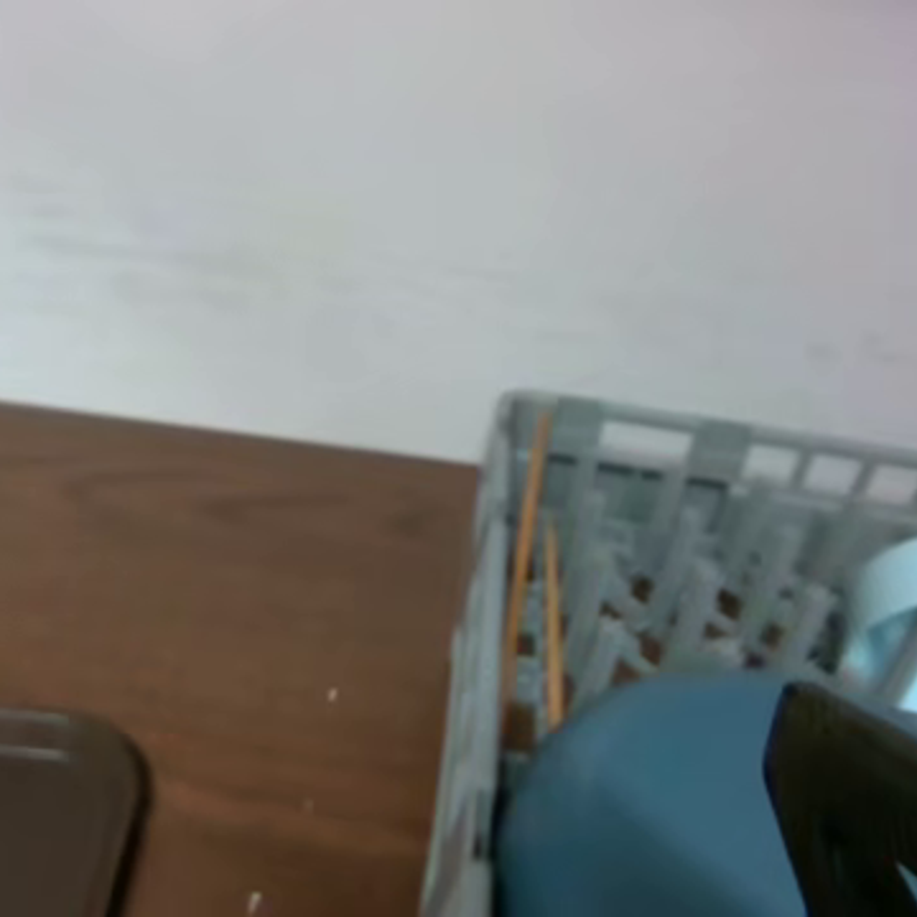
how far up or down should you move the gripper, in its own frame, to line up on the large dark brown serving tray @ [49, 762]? Down 22.3 centimeters.
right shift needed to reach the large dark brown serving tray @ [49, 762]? No.
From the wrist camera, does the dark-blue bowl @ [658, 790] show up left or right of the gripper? Right.
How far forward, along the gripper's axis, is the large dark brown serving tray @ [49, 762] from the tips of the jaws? 22.1 centimeters.
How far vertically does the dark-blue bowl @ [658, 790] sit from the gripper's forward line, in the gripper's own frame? Down 15.4 centimeters.
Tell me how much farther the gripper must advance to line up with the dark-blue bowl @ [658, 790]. 14.1 centimeters.
